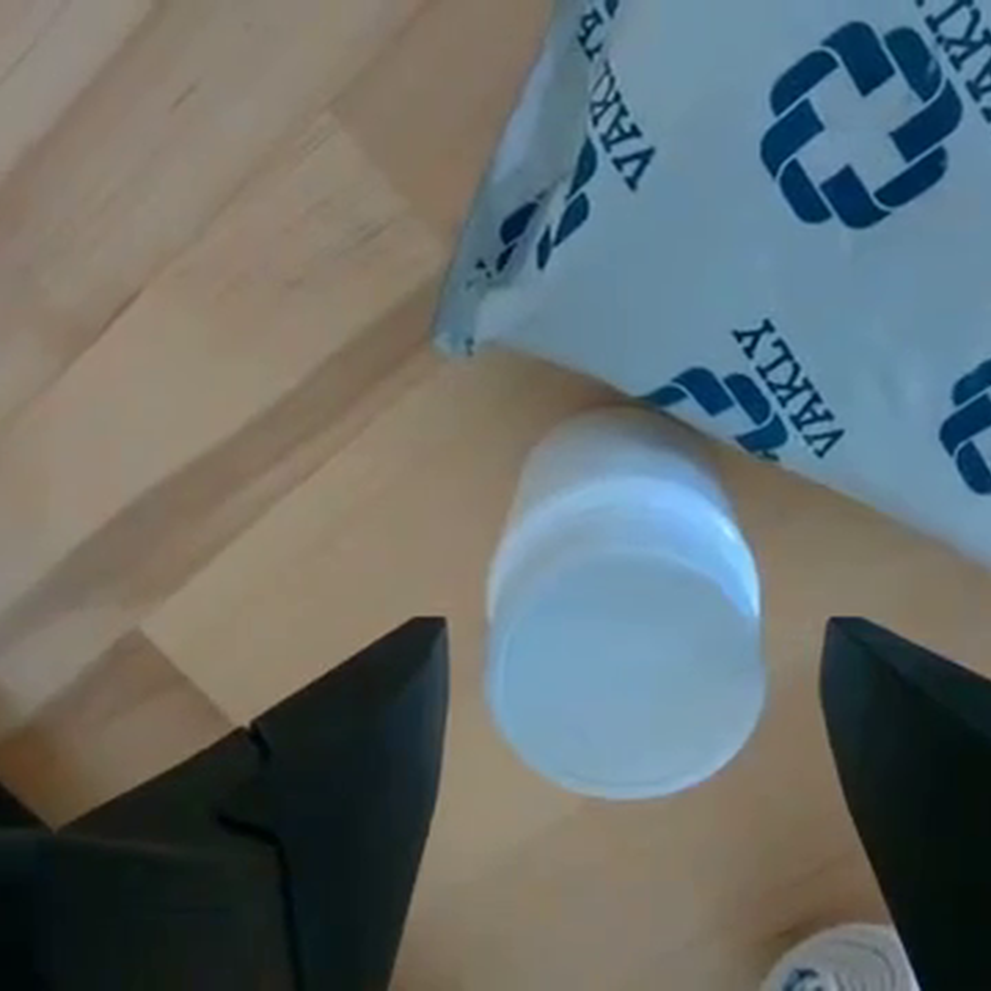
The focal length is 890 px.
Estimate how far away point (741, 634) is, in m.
0.109
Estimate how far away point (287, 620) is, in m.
0.186
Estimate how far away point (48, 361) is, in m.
0.173
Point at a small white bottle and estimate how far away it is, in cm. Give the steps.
Position in the image: (626, 640)
Edge pixels: (485, 605), (758, 605)
Apparent size = 758 − 485 = 273 px
Actual size ≈ 3.4 cm
Depth = focal length × actual size / apparent size = 890 × 3.4 / 273 = 11.1 cm
